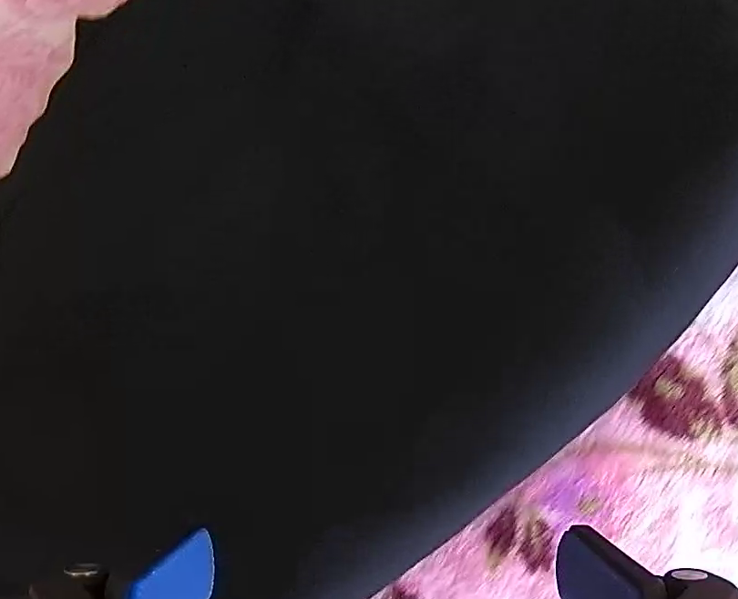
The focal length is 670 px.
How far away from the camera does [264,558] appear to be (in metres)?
0.229

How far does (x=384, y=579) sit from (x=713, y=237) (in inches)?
6.76

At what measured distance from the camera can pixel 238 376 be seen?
255 millimetres

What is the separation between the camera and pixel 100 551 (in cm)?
24.9

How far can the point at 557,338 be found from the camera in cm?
22.7

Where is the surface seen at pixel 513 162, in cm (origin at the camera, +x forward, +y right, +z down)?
(24.9, 5.4, -5.2)

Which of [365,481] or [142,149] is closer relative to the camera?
[365,481]

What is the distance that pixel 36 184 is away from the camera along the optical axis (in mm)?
332

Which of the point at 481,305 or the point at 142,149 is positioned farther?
the point at 142,149

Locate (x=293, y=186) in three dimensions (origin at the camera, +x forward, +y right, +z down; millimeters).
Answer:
(274, -30, -46)

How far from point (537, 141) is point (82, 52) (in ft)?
0.869

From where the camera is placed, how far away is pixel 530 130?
0.824 ft

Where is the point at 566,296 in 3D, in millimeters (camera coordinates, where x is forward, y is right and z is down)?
(229, 68, -2)

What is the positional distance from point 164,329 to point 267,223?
2.37 inches

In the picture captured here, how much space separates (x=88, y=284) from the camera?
0.292m

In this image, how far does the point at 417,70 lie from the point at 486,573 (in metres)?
0.199

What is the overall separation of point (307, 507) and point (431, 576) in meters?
0.051

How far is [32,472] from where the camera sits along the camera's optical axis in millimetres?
271

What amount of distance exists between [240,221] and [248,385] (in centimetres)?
6.9

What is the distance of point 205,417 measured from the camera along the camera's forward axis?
0.830 feet
